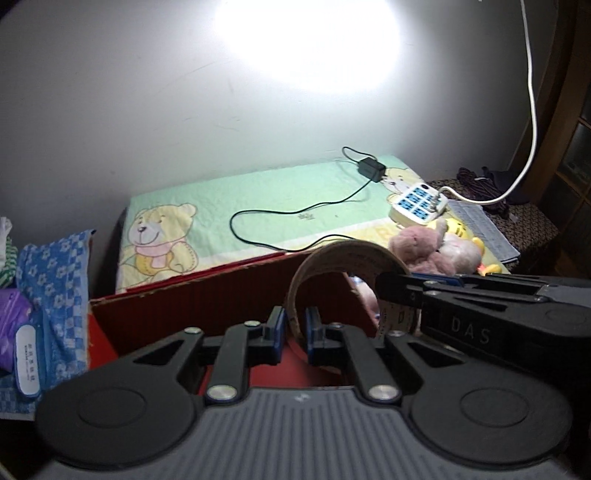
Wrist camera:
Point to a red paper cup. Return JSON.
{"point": null}
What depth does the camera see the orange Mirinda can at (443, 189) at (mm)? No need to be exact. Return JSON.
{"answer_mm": null}
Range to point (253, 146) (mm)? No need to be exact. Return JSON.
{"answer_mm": 622}
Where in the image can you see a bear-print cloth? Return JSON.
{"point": [259, 192]}
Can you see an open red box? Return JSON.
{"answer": true}
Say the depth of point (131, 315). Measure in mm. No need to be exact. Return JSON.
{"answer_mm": 271}
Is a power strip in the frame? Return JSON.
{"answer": true}
